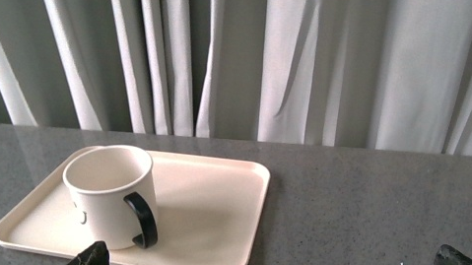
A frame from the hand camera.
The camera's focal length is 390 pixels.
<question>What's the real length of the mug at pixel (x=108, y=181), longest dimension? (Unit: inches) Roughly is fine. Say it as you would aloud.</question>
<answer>five inches</answer>
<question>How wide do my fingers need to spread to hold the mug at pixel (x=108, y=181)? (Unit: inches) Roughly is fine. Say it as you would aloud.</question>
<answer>three inches</answer>
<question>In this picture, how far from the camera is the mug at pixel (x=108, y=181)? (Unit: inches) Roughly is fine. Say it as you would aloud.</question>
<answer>eighteen inches</answer>
